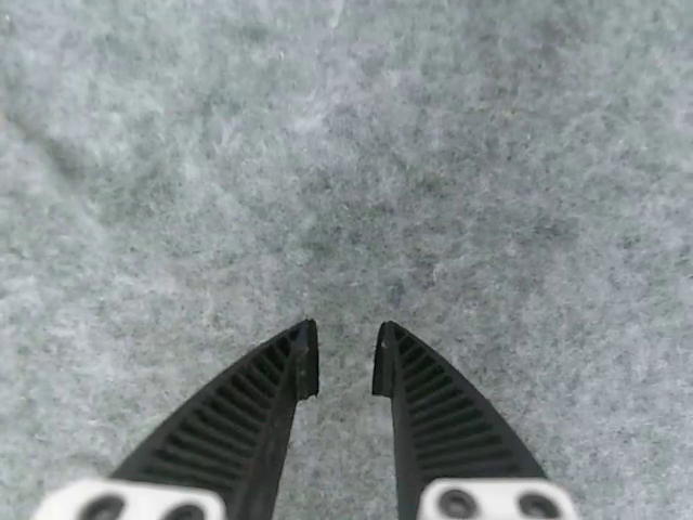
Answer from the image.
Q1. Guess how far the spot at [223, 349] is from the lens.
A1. 138 mm.

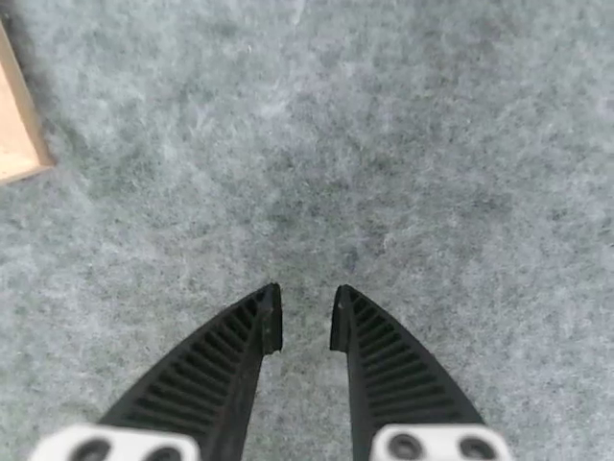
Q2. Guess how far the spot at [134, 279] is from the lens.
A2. 136 mm.

